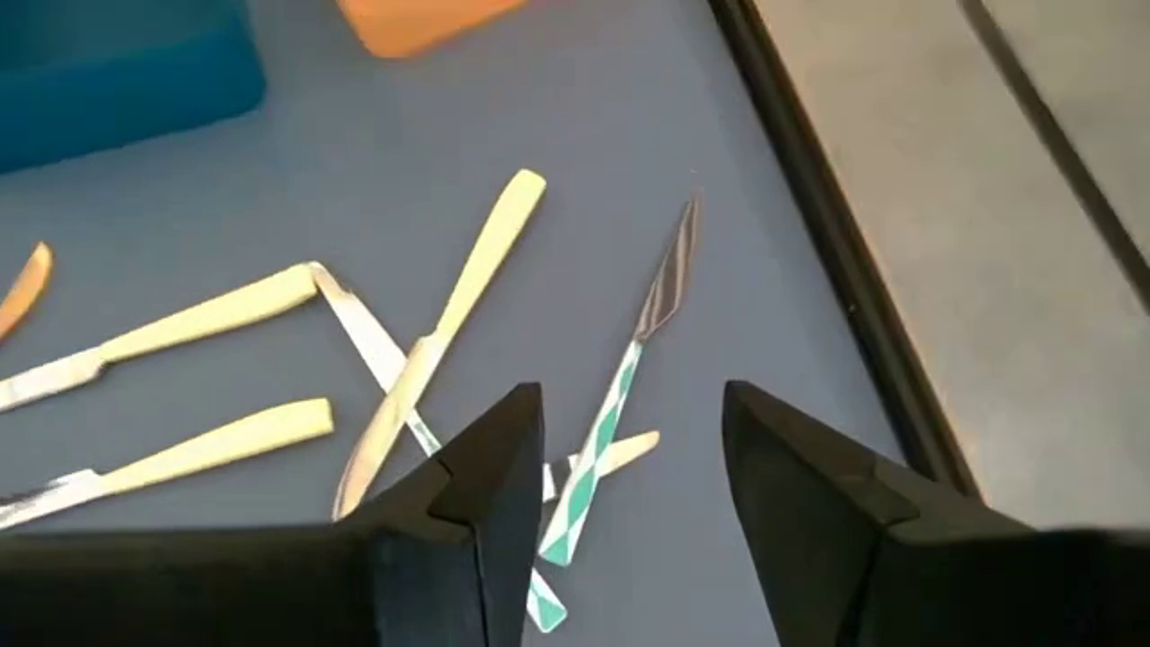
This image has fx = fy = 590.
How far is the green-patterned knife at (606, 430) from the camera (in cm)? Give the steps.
Physical size ~ 21.1 cm
Edge pixels: (551, 562), (698, 216)
Size in the image = sqrt((698 - 551)**2 + (562 - 216)**2) = 376 px
Distance from the camera = focal length * physical size / size in the image = 590 * 21.1 / 376 = 33.1 cm
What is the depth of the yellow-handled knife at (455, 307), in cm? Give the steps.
Physical size ~ 21.4 cm
Edge pixels: (333, 513), (535, 173)
Size in the image = sqrt((535 - 333)**2 + (513 - 173)**2) = 395 px
Distance from the camera = focal length * physical size / size in the image = 590 * 21.4 / 395 = 32.0 cm
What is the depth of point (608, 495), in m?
0.302
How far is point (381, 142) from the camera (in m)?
0.356
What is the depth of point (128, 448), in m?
0.294
